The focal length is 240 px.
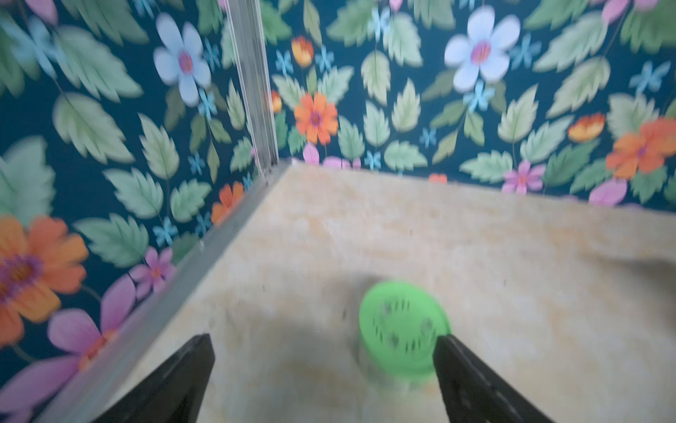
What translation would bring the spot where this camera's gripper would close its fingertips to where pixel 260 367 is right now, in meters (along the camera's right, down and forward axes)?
(-0.060, 0.078, 0.113)

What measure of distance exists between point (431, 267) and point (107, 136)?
1.276ft

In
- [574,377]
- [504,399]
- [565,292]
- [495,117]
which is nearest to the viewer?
[504,399]

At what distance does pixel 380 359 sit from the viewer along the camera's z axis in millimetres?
165

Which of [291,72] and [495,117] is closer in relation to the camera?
[495,117]

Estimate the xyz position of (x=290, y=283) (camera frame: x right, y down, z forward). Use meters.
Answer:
(-0.045, 0.077, 0.275)

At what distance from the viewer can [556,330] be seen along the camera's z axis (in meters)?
0.230

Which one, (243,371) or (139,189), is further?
(139,189)

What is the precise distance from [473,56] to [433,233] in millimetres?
249

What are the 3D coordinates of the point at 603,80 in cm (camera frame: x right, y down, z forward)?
(37.9, -17.0, 32.5)

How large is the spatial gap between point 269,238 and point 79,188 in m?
0.201

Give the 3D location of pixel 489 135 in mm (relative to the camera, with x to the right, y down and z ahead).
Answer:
(267, -120, 392)

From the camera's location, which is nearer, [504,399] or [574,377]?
[504,399]

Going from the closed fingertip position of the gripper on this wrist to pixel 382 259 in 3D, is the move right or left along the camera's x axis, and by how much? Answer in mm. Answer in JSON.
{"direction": "right", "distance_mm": 67}

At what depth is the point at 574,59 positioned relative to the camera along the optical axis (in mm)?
322

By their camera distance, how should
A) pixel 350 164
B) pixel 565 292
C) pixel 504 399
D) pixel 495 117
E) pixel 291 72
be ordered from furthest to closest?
pixel 350 164, pixel 291 72, pixel 495 117, pixel 565 292, pixel 504 399

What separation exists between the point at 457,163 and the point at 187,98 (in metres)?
0.448

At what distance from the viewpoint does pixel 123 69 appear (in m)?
0.256

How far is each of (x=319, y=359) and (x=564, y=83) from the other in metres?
0.470

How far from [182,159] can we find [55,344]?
0.229m

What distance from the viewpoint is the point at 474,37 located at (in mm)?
338

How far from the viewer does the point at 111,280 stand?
10.72 inches

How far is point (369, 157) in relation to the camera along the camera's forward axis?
47.0 centimetres

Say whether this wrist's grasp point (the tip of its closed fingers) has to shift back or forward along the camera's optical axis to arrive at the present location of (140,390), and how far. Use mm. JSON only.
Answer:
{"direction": "back", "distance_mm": 40}

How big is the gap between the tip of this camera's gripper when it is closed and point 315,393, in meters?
0.132

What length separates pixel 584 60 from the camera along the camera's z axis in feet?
1.049

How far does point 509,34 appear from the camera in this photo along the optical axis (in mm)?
326
